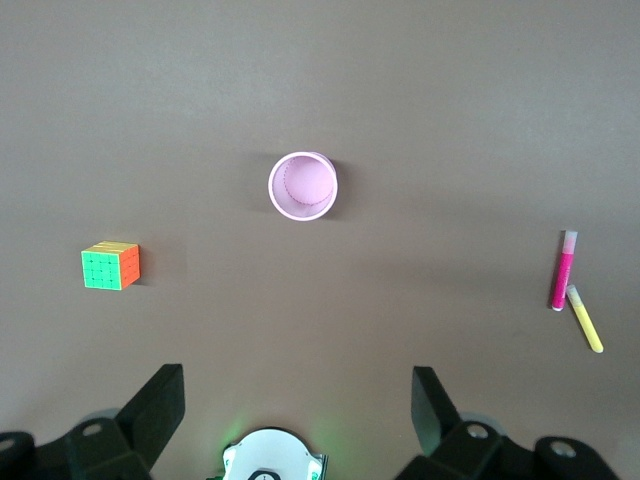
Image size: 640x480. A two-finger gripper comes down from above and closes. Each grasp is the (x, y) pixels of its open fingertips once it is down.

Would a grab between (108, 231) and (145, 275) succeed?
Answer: No

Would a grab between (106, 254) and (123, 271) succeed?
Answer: No

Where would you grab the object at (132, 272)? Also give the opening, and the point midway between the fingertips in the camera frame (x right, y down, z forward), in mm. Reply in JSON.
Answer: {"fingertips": [[99, 239], [129, 287]], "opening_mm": 90, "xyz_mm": [-339, 32, 628]}

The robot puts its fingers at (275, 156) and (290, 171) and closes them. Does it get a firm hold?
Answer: Yes

